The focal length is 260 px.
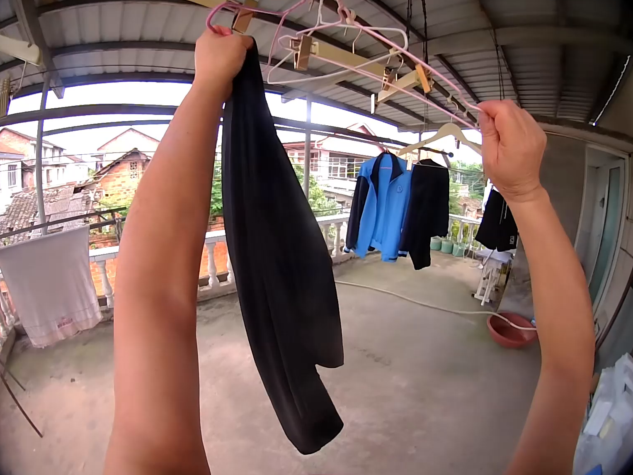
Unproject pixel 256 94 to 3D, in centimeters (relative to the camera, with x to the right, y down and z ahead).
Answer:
(-6.9, -16.7, 25.8)

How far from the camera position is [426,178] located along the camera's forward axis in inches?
77.74

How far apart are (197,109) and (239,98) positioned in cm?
7.2

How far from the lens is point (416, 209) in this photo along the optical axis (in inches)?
73.52

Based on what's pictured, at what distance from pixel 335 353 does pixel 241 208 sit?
23.6cm

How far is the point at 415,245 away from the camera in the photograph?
188.8 centimetres

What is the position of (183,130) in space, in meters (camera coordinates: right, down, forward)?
(-0.121, -0.098, 0.195)

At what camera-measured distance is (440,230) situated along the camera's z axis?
2.026 m

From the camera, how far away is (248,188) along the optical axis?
0.269 m

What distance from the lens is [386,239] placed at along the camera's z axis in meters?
1.832

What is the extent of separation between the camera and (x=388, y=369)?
1930mm

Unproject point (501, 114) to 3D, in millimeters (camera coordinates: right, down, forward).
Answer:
(172, -111, 169)

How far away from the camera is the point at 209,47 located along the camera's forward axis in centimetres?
20.8

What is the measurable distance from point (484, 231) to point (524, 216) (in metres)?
2.245

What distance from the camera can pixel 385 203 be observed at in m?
1.773
